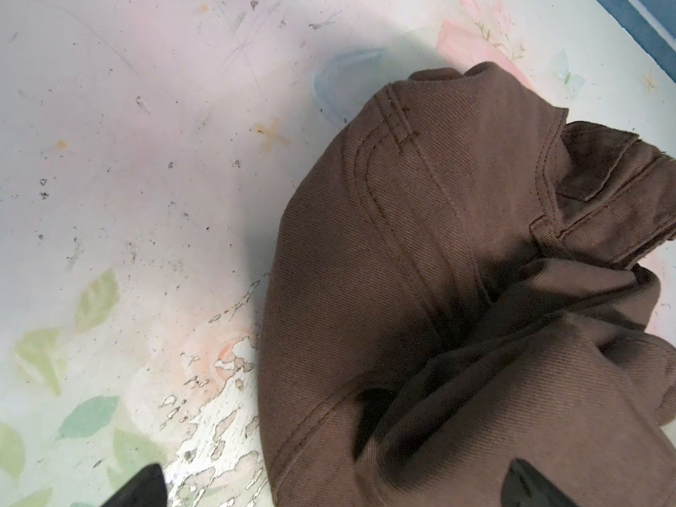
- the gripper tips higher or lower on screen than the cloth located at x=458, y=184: lower
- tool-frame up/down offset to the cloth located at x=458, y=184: up by 4.1 centimeters
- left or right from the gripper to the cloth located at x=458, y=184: right
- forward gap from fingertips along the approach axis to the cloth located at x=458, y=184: 11.9 centimeters
